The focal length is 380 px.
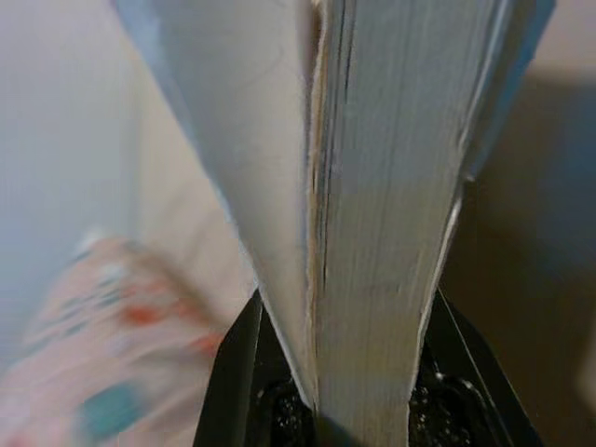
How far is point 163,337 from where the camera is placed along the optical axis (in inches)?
10.08

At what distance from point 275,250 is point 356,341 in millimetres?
20

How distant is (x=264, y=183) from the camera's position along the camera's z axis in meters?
0.061

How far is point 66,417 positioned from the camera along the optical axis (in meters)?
0.186

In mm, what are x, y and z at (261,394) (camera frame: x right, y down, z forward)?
(-6, 28, 61)

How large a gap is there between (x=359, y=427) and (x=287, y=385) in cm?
1.5

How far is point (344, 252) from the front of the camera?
61mm

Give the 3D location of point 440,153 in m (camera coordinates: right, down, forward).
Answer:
(0.022, -0.011, 0.059)

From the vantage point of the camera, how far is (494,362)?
0.222 feet

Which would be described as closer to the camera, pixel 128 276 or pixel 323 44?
pixel 323 44

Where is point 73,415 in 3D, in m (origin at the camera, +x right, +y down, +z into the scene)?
(-0.111, 0.094, 0.185)

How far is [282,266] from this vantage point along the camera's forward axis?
6.2 cm

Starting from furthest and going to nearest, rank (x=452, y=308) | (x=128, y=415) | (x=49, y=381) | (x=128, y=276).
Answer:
1. (x=128, y=276)
2. (x=49, y=381)
3. (x=128, y=415)
4. (x=452, y=308)

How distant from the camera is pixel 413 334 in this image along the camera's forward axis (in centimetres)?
6.4

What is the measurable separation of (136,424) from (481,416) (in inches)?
6.30

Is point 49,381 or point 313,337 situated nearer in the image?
point 313,337

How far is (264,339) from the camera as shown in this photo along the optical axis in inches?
2.76

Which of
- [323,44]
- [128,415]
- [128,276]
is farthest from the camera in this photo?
[128,276]

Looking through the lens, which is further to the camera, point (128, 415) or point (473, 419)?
point (128, 415)

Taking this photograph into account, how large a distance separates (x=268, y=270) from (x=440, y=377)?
0.115 feet

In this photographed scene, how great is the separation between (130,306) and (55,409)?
0.357ft

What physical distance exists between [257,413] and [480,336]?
43 mm

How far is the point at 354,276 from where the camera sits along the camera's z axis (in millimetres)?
61
